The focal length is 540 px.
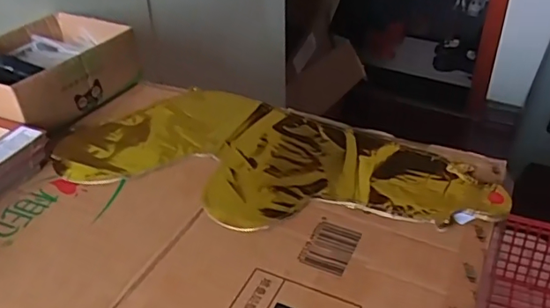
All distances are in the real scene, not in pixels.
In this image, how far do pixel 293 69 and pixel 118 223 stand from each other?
4.684ft

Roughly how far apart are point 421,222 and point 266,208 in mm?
143

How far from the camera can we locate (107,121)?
2.106 ft

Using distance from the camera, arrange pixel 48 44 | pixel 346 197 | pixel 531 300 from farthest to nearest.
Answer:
1. pixel 531 300
2. pixel 48 44
3. pixel 346 197

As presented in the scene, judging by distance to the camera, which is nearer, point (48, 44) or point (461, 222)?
point (461, 222)

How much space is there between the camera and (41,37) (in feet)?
2.37

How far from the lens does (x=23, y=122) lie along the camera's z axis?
0.58 meters

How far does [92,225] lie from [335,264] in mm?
217

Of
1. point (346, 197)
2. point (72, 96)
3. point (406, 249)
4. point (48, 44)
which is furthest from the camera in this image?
point (48, 44)

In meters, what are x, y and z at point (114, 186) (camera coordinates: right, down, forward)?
(-0.155, 0.031, 0.535)

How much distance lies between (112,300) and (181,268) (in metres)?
0.06

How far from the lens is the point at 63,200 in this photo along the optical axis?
0.52 meters

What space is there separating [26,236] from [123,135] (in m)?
0.18

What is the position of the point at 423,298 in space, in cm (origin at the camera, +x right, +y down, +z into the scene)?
(11.6, 11.4, 41.6)

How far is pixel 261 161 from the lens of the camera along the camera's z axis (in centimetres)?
54.8

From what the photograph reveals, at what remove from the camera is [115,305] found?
40.8 cm

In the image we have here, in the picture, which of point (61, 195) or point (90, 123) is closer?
point (61, 195)

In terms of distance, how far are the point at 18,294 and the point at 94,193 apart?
0.13 m

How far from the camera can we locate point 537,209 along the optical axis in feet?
6.10

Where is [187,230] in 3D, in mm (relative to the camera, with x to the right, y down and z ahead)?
(-75, 65, 469)

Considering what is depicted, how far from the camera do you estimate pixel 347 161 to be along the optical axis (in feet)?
1.80

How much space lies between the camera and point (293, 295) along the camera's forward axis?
1.367ft

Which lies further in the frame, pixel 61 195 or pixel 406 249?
pixel 61 195
